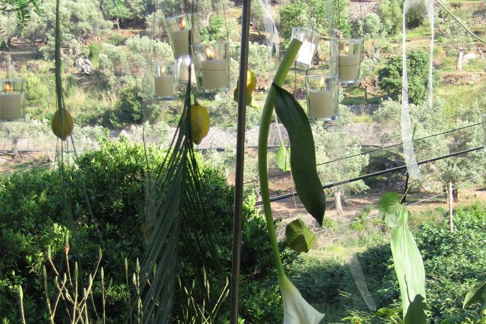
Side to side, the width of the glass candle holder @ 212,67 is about 0.06 m.
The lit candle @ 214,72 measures 0.05 m across.
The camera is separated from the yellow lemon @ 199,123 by 1.28 m.
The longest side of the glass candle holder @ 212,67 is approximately 0.09 m.
